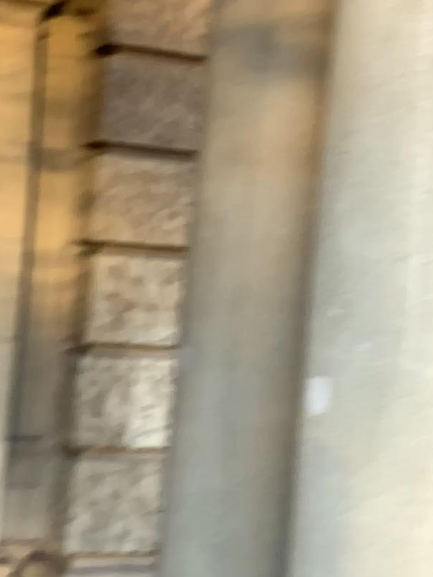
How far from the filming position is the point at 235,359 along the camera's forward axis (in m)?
2.64

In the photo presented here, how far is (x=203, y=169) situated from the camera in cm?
274

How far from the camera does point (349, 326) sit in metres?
2.08

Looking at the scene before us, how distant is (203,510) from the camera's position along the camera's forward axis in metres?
2.64

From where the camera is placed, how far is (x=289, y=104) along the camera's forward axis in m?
2.61

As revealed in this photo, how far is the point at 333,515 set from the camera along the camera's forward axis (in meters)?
2.09

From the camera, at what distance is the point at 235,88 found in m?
2.68
